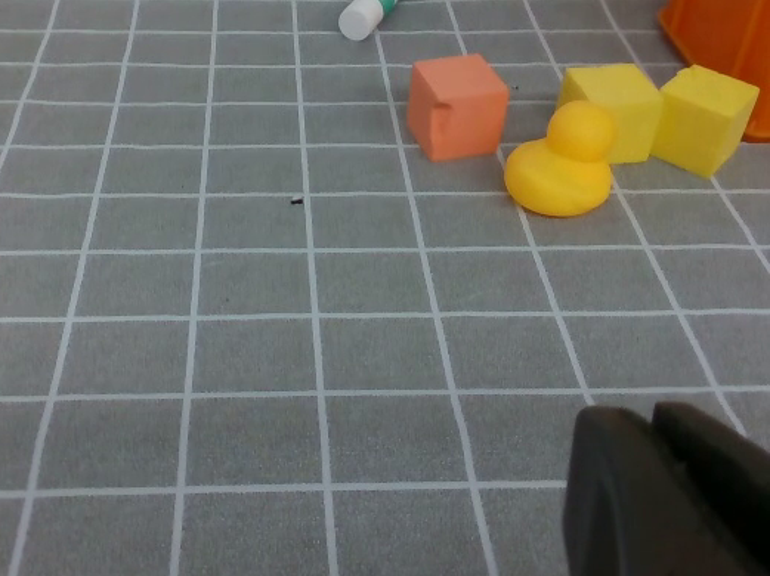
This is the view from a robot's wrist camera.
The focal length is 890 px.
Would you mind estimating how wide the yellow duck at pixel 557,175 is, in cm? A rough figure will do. About 4cm.
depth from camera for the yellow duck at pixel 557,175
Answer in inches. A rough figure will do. About 16in.
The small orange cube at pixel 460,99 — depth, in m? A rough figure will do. About 0.42m.
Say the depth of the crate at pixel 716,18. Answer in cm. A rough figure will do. About 48cm.
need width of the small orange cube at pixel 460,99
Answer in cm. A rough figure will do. About 5cm.
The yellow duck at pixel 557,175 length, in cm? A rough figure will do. About 5cm.
